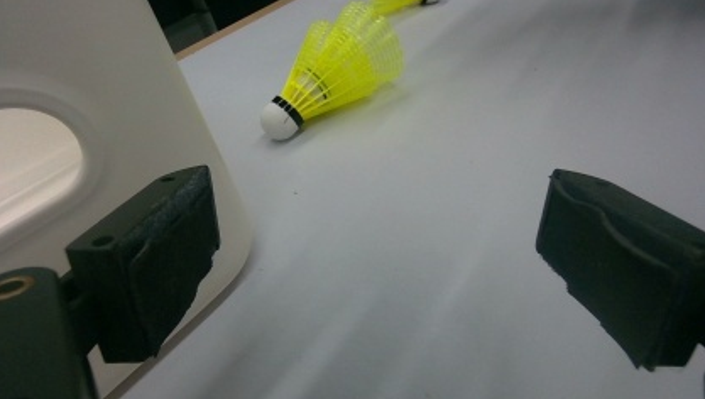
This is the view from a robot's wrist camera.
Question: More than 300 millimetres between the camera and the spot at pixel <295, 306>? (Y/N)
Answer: N

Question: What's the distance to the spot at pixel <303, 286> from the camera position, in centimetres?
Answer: about 17 centimetres

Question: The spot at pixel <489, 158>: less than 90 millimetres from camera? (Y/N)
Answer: N

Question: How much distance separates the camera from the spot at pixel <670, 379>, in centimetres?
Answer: about 12 centimetres

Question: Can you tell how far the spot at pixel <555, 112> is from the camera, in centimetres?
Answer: about 23 centimetres

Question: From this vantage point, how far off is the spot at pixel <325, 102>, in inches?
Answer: about 10 inches

